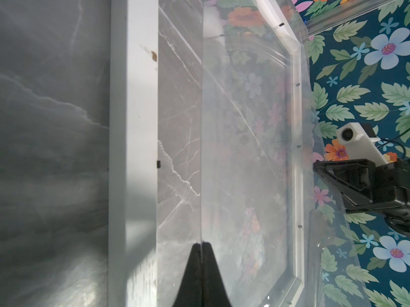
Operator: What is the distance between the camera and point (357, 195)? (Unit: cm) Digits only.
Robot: 25.5
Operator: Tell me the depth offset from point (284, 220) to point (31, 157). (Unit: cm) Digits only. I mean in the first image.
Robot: -24.5
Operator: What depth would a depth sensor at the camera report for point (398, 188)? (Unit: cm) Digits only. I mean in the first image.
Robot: 22.1
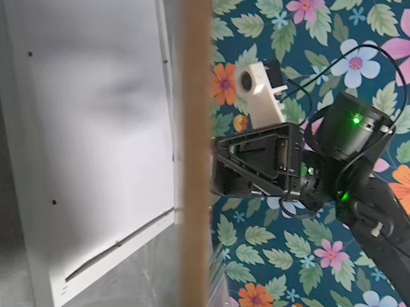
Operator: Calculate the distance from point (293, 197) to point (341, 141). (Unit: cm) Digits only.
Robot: 8.2
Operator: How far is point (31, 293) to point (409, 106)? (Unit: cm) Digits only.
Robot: 70.6
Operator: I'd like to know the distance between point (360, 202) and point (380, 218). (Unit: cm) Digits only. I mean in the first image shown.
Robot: 35.2
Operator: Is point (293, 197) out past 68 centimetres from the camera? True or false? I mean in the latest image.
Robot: false
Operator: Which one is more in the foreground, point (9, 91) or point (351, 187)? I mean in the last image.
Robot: point (9, 91)
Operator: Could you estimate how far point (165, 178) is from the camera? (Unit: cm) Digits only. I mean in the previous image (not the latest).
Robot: 13.5
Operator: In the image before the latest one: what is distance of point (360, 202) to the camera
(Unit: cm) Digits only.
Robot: 26.1
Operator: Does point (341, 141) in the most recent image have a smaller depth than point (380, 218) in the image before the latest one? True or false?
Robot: true
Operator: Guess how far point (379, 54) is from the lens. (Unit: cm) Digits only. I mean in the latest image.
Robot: 69.6
